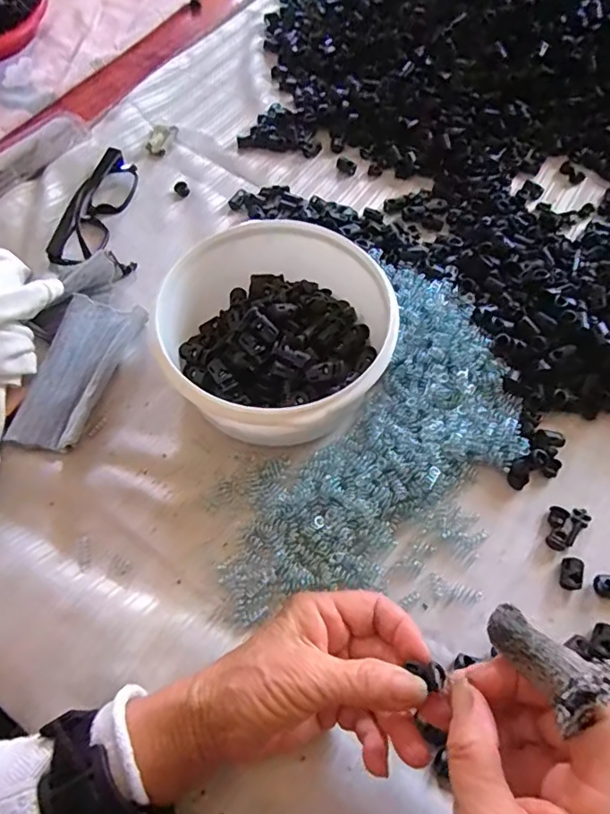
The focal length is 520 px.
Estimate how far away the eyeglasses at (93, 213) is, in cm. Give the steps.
Endpoints: (120, 150), (55, 265)
True size ≈ 12.0 cm
Apparent size = √((120 − 55)² + (265 − 150)²) = 132 px
Distance from the camera = focal length × true size / apparent size = 520 × 12.0 / 132 = 47.3 cm
